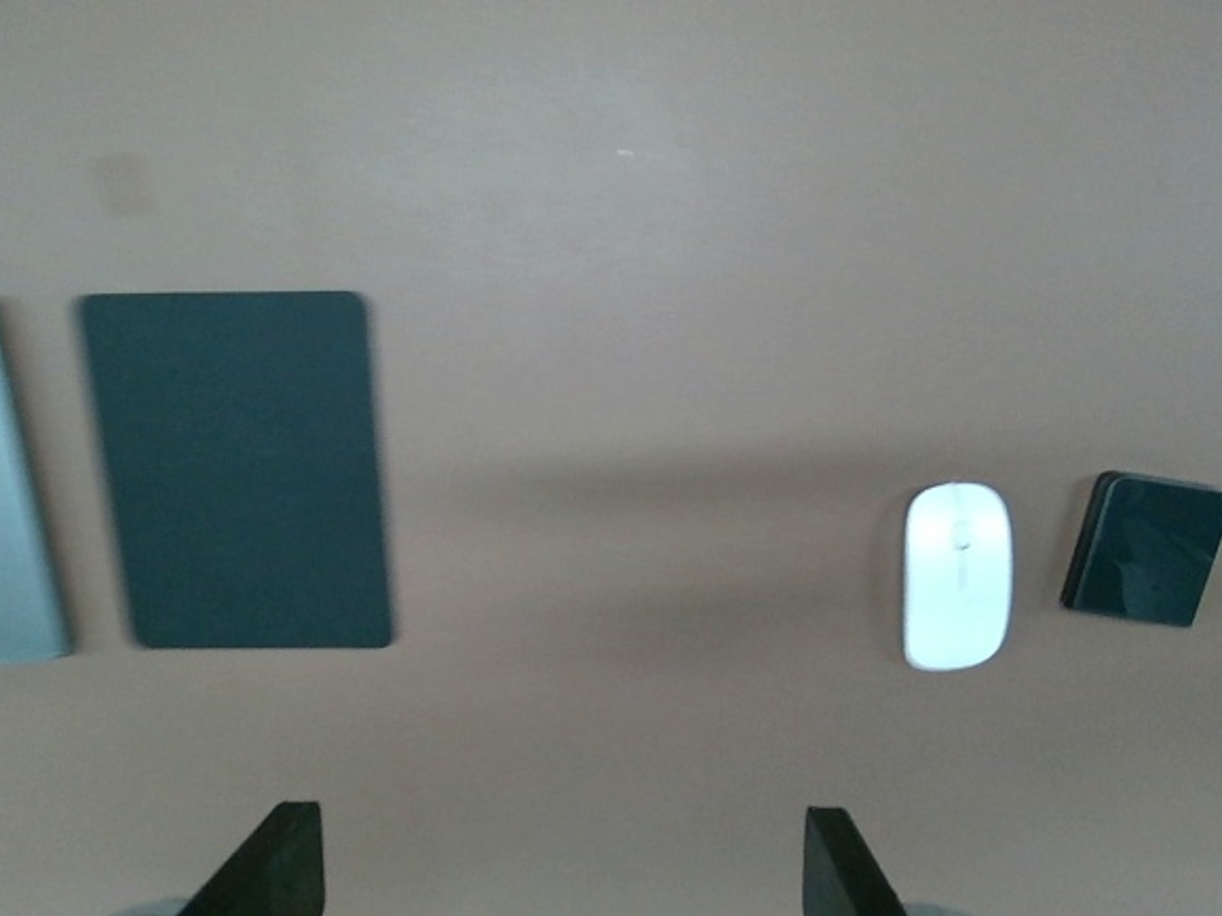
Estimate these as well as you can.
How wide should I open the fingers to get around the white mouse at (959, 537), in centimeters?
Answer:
~6.0cm.
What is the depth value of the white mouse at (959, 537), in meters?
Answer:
~0.459m.
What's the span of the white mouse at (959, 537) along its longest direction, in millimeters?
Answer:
~110mm.
